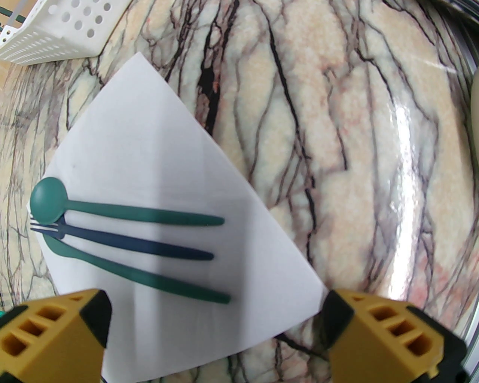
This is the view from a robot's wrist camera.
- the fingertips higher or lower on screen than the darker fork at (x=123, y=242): lower
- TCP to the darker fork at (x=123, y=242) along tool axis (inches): 2.0
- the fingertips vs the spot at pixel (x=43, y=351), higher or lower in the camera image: higher
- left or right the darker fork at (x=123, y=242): left
